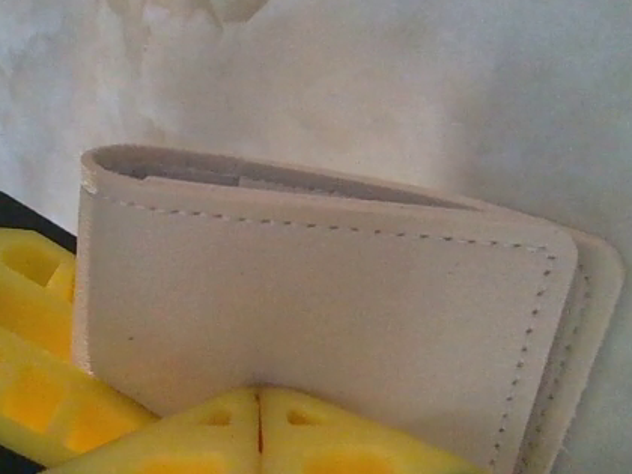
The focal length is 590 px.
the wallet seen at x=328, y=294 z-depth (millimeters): 84
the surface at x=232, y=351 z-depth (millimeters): 88
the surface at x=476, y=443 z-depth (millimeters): 92
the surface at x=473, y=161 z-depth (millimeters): 95
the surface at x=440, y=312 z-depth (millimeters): 84
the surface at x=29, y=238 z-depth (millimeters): 115
